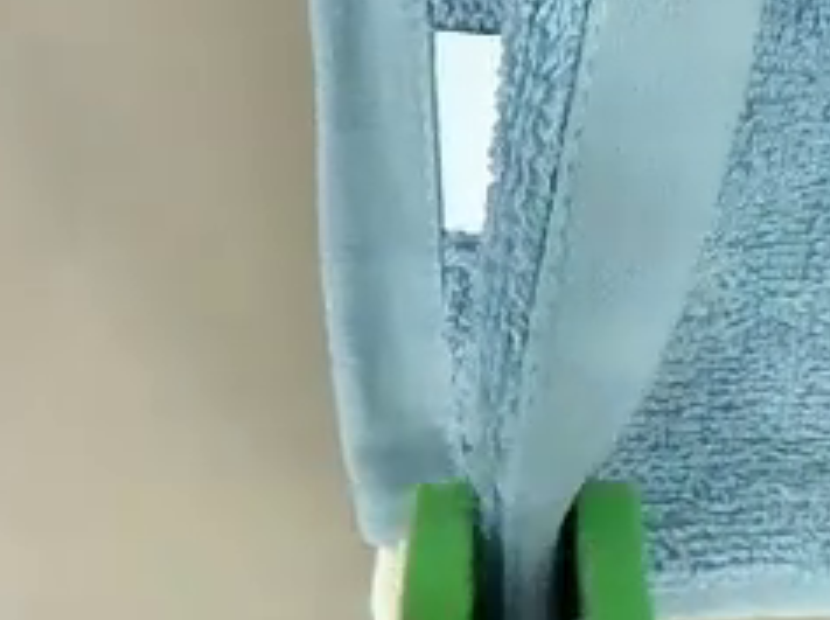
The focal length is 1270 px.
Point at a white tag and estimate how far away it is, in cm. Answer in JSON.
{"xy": [464, 71], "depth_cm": 18.4}
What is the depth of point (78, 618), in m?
0.233
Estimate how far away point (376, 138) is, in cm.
19.0
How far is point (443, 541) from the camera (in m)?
0.134
